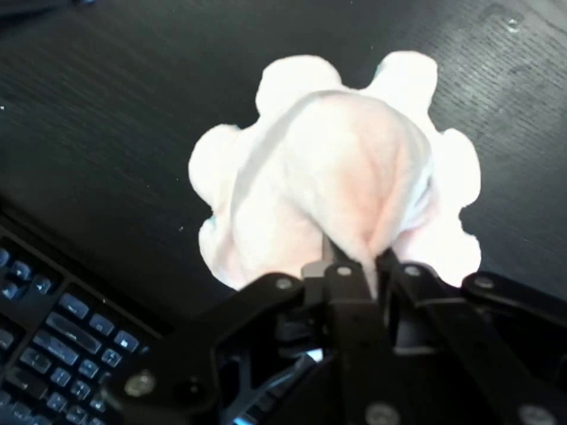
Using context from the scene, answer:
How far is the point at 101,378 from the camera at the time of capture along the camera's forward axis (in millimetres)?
352

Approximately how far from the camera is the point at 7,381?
1.178 ft

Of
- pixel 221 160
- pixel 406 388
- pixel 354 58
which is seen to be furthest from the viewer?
pixel 354 58

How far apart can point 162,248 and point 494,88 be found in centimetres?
28.5

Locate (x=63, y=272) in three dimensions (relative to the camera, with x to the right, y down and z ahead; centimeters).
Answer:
(-17.8, 4.9, 34.9)

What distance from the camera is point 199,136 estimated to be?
1.110 feet

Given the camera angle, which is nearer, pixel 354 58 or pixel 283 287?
pixel 283 287

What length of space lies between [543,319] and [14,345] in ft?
1.268

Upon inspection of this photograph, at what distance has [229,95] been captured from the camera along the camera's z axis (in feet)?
1.083

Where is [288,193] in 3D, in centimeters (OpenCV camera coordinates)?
(0.2, -0.7, 16.2)

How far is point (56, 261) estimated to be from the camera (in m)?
0.351

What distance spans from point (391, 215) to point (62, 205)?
0.988ft

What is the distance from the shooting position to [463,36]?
1.026 feet

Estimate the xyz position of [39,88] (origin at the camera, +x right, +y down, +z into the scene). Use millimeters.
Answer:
(-191, -97, 337)

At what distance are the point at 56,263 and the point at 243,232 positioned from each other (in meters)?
0.249

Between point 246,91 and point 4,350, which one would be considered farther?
point 4,350

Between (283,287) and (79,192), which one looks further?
(79,192)

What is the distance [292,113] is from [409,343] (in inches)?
3.61

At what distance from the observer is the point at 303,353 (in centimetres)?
12.6

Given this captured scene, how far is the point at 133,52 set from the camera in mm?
327

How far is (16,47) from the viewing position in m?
0.331

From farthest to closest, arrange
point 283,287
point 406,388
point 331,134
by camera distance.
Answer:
1. point 331,134
2. point 283,287
3. point 406,388

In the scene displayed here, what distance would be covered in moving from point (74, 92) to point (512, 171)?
342mm
